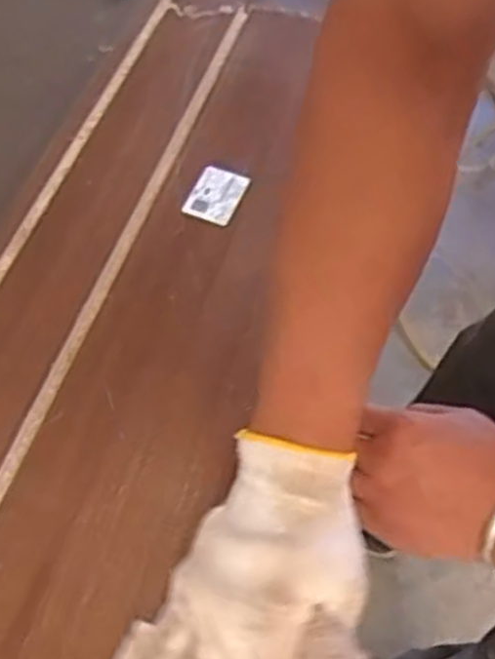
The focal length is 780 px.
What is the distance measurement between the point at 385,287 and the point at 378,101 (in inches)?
3.76

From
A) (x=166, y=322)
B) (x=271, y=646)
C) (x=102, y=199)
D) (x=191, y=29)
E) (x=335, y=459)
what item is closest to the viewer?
(x=271, y=646)

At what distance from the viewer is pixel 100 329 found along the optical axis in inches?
22.60

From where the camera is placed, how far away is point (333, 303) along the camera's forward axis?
0.42 m

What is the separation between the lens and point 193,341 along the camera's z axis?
23.18 inches

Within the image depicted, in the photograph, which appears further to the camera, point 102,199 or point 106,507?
point 102,199

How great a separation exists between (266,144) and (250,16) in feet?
0.63

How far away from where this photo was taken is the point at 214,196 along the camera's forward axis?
666 millimetres

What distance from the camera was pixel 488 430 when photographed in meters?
0.47

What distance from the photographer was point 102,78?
0.73 metres

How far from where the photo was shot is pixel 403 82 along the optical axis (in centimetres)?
37.8

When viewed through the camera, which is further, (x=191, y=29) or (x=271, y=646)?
(x=191, y=29)

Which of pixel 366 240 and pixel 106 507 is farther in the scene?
pixel 106 507

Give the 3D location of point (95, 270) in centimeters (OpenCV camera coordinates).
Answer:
(-12.3, -4.7, 61.3)

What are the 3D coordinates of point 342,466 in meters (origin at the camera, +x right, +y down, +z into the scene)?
(0.052, 0.077, 0.443)

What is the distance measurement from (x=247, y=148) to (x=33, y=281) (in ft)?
0.78

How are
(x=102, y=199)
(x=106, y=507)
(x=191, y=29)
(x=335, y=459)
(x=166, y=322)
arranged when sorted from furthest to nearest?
(x=191, y=29), (x=102, y=199), (x=166, y=322), (x=106, y=507), (x=335, y=459)

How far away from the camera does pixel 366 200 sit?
0.40m

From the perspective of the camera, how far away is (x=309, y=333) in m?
0.42

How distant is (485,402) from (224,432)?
251 millimetres

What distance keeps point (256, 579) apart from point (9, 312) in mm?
285

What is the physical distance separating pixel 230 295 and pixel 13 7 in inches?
21.57

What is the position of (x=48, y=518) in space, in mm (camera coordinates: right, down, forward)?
(-129, 122, 485)
